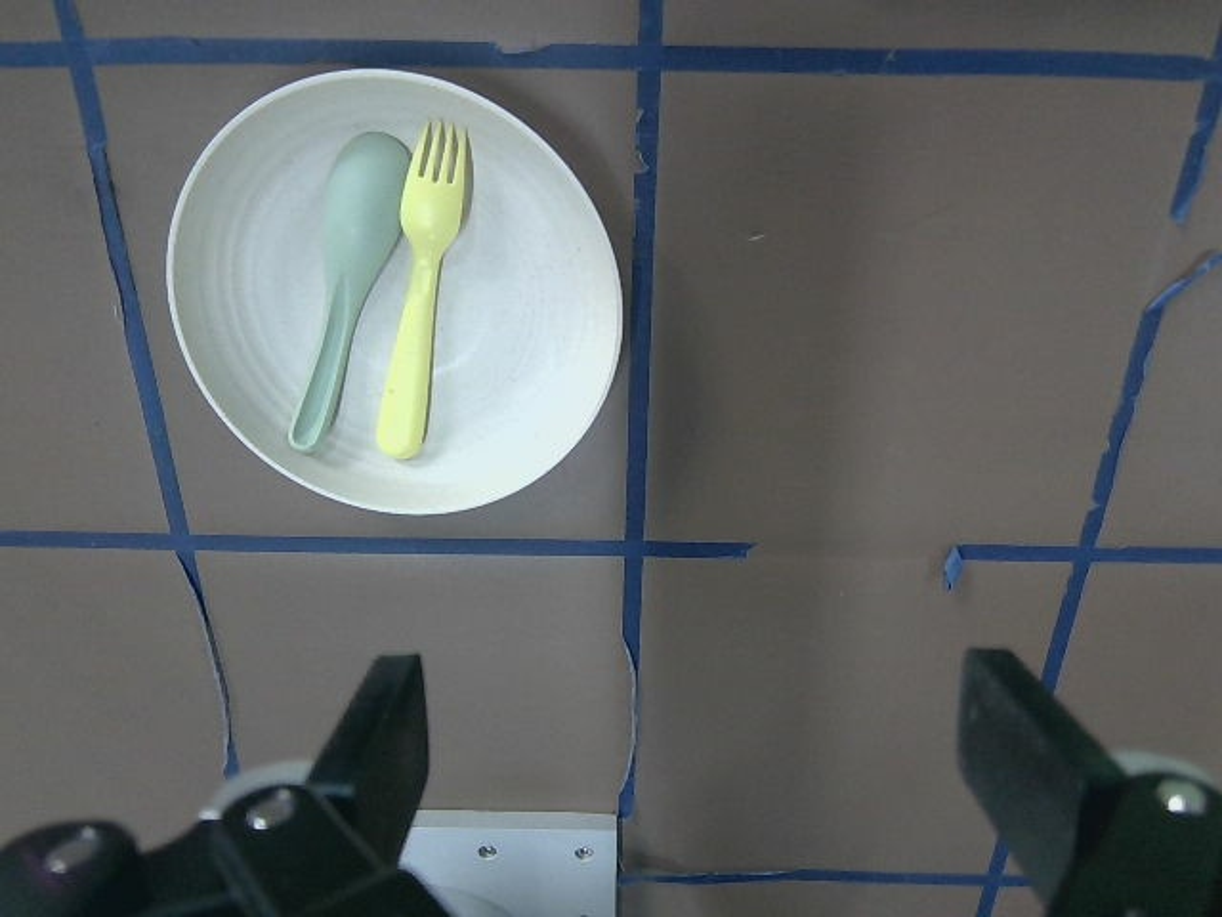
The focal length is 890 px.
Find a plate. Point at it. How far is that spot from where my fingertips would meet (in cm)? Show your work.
Where the fingertips would meet: pixel (690, 672), depth: about 15.9 cm
Plate: pixel (531, 297), depth: about 40.9 cm
Ahead = object depth - fingertip depth = 40.9 - 15.9 = 25.0 cm
Right of the fingertips: about -5.5 cm
Down from the fingertips: about -11.1 cm
Distance = sqrt(ahead^2 + right^2 + down^2) = sqrt(25.0^2 + (-5.5)^2 + (-11.1)^2) = 27.9 cm
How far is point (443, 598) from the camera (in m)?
0.483
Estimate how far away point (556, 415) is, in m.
0.418
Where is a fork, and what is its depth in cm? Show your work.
Location: (434, 190)
Edge pixels: (389, 454), (446, 125)
Size in pixels = sqrt((446 - 389)^2 + (454 - 125)^2) = 334 px
Actual size: about 15.3 cm
Depth = focal length * actual size / size in pixels = 890 * 15.3 / 334 = 40.8 cm
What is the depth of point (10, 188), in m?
0.393
